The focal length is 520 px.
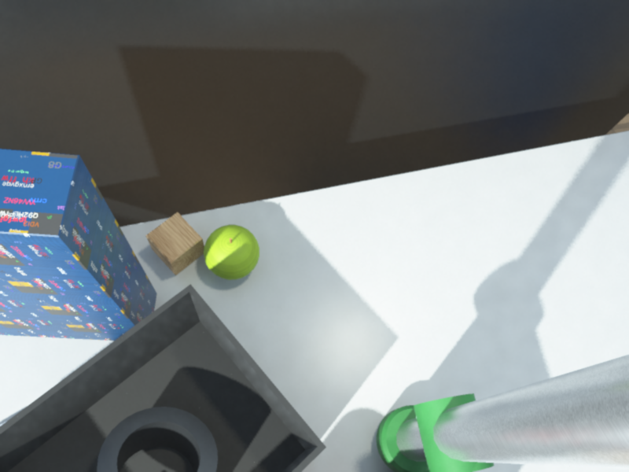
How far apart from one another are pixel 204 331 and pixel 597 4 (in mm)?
745

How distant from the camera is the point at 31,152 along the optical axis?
1.124 feet

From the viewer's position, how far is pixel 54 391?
464 millimetres

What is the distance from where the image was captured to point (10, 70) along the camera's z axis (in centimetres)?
61.3

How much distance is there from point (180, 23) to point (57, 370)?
1.384 ft

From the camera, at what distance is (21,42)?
582 millimetres

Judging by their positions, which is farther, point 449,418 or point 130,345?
point 130,345

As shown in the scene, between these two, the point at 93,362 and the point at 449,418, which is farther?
the point at 93,362

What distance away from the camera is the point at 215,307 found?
631mm

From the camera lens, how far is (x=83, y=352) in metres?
0.59

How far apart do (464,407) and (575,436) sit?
16.8cm

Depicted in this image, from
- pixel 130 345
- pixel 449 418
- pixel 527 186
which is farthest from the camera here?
pixel 527 186

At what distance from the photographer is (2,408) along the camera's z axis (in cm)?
56.2

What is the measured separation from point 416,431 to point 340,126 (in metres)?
0.56

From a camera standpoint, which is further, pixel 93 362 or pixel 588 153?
pixel 588 153

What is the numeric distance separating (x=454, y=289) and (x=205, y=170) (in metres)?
0.49

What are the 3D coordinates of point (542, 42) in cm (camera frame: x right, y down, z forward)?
(36.8, -31.2, 84.4)

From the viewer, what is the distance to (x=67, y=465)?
1.788 ft

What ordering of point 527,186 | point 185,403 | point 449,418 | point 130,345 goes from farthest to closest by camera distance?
point 527,186, point 185,403, point 130,345, point 449,418

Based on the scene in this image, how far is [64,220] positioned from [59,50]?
37.1 centimetres

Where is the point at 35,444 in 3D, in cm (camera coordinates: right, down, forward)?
(-28.4, 21.2, 53.3)

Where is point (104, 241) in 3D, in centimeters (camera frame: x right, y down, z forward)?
(-16.6, 0.5, 41.4)

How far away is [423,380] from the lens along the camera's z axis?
62.3 cm
